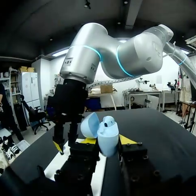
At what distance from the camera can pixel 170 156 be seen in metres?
0.134

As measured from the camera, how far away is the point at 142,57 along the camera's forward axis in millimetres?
141

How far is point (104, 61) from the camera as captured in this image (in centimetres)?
22.3

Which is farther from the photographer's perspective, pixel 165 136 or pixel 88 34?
pixel 165 136

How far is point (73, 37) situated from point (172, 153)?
3.725 m

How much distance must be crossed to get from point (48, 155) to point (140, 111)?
601 millimetres

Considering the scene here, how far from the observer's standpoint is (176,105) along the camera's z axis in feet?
7.816

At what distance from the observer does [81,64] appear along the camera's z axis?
0.586ft

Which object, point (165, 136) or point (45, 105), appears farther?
point (45, 105)

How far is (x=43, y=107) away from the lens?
302.8 centimetres

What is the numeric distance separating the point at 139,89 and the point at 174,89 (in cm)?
131.3

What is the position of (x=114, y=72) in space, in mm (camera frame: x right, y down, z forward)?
(42, -71, 223)

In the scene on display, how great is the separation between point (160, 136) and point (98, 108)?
264.6 cm

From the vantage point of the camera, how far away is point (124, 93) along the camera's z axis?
8.643ft

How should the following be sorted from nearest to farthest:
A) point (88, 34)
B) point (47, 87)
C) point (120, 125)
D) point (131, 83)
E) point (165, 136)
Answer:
point (88, 34) → point (165, 136) → point (120, 125) → point (131, 83) → point (47, 87)

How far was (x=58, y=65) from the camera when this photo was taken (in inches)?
134.13

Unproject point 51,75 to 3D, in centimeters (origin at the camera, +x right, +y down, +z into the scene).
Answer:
(-215.6, -105.8, 351.0)

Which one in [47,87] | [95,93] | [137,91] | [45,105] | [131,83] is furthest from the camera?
[47,87]

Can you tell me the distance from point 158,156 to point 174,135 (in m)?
0.137

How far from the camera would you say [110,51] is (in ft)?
0.636

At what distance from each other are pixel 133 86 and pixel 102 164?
3007 millimetres

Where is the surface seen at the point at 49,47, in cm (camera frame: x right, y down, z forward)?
(-221.7, -222.3, 285.3)

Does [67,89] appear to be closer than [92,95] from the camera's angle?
Yes
